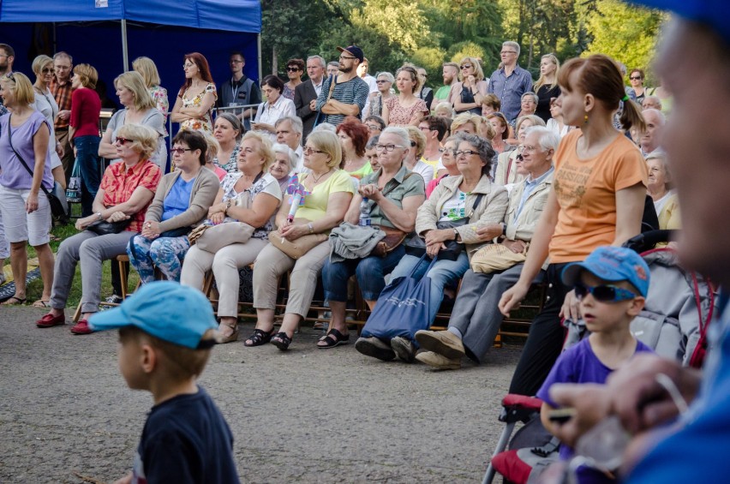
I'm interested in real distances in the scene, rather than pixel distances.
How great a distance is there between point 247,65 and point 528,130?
31.7 ft

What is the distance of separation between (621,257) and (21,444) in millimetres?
3418

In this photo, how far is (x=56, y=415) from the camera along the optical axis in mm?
5672

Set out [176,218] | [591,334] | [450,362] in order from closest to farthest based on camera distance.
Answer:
[591,334], [450,362], [176,218]

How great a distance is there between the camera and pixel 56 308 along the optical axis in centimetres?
872

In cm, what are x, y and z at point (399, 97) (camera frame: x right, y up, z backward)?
(45, 189, -1209)

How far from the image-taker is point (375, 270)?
7.71 meters

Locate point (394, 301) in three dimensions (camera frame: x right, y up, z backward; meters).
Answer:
(0.23, -0.46, -7.27)

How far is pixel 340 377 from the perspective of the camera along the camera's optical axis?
6.70m

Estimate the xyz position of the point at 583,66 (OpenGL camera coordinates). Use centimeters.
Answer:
(98, 79, -416)

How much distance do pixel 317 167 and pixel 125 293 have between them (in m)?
2.42

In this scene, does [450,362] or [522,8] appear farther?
[522,8]

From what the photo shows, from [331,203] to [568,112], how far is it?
4223mm

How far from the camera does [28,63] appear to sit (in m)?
16.5

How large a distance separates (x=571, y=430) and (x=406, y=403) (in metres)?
4.88

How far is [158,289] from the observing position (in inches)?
102

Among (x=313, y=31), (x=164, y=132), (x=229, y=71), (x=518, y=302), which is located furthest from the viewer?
(x=313, y=31)

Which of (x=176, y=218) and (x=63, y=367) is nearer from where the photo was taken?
(x=63, y=367)

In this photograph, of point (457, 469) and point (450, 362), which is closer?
point (457, 469)

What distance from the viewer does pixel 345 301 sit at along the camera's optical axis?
26.0 feet

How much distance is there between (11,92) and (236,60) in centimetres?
572

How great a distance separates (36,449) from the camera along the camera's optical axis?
4.98 metres

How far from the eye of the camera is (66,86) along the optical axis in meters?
13.7
